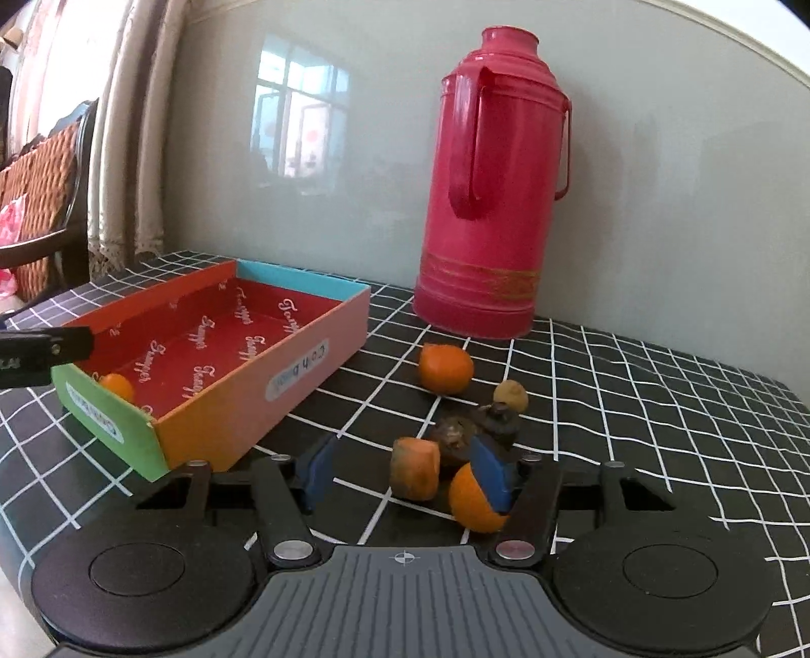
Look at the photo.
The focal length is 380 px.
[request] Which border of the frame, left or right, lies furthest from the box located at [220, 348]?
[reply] right
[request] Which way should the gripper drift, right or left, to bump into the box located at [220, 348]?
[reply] left
